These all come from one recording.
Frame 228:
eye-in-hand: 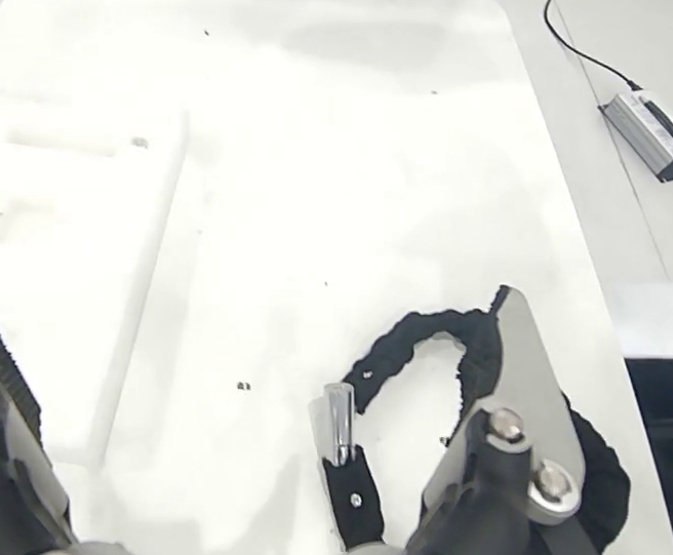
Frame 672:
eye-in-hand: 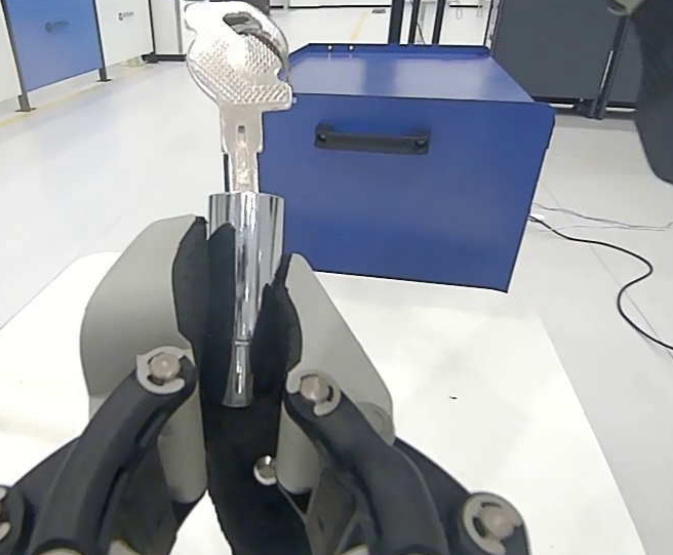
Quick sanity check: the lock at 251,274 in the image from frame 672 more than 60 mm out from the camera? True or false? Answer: True.
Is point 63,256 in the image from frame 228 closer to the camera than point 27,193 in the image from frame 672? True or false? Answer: True.
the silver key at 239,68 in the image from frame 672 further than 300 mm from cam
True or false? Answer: False.
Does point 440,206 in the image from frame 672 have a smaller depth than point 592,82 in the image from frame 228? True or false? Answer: True.
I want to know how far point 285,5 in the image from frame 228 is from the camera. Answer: 564 mm.
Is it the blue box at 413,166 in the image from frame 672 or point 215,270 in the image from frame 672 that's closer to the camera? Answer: Point 215,270 in the image from frame 672.
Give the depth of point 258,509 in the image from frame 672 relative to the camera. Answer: 112 mm.
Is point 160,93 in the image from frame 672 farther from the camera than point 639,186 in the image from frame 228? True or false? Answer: True.
